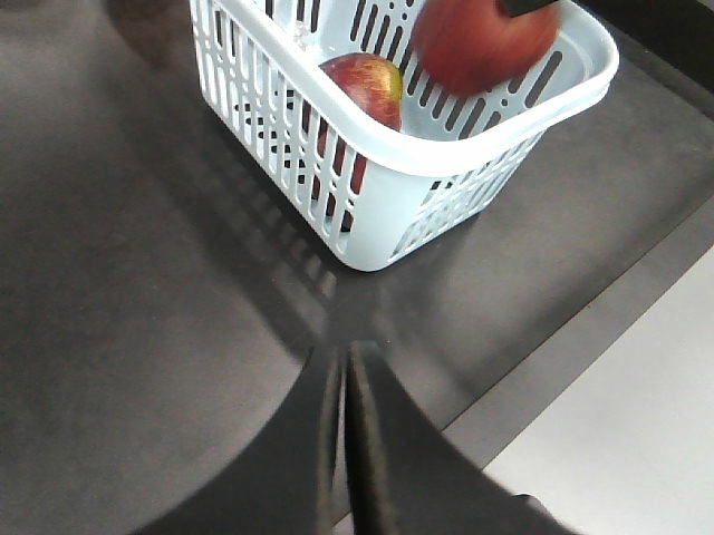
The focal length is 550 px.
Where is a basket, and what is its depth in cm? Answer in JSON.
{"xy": [437, 172], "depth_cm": 27.2}
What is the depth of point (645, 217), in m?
0.48
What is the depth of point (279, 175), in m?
0.40
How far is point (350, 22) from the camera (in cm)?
50.2
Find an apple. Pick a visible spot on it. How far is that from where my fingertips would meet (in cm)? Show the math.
Where the fingertips would meet: at (345, 380), depth ≈ 12.0 cm
Apple: at (472, 47), depth ≈ 31.5 cm
Ahead = object depth - fingertip depth = 31.5 - 12.0 = 19.5 cm
Right of the fingertips ≈ 7.2 cm
Down from the fingertips ≈ -14.2 cm
Straight-line distance = √(ahead² + right² + down²) = √(19.5² + 7.2² + (-14.2)²) = 25.2 cm
